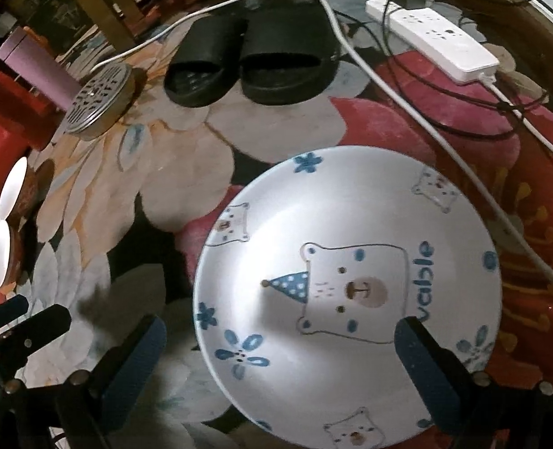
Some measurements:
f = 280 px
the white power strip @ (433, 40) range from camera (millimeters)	228
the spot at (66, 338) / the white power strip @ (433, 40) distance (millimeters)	552
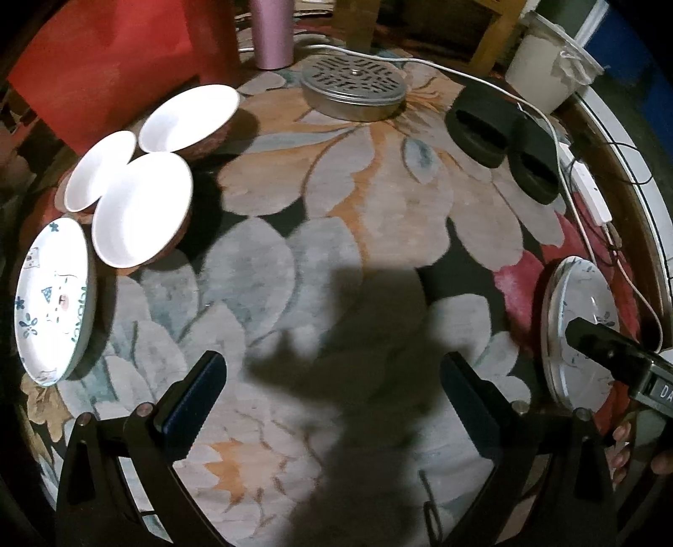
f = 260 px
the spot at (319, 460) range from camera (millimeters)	168
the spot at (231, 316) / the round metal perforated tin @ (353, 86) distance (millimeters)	277
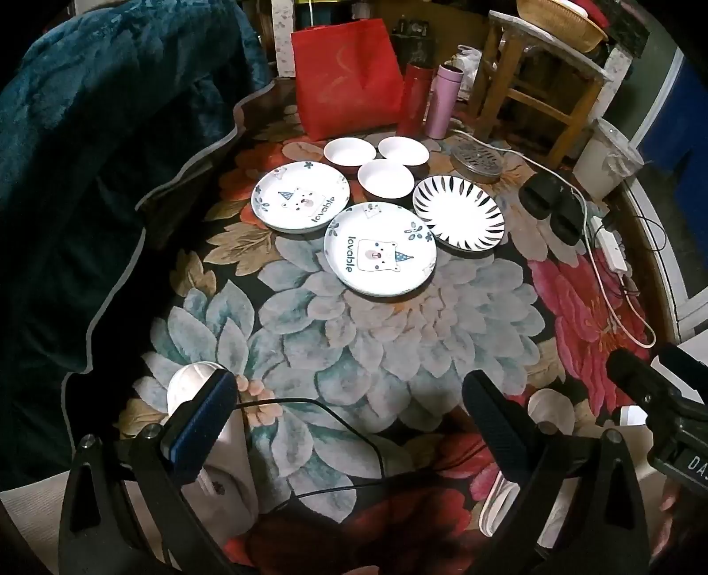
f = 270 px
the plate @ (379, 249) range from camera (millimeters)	460
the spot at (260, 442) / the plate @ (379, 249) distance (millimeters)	359
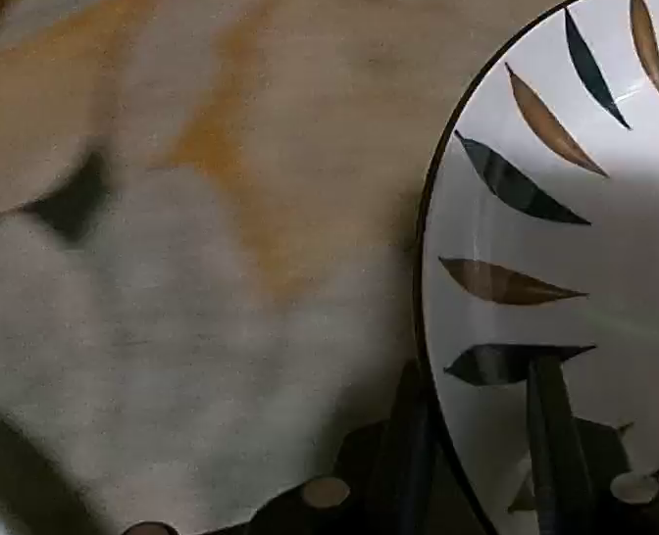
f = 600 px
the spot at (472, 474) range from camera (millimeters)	103
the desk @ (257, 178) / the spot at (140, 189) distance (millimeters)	43
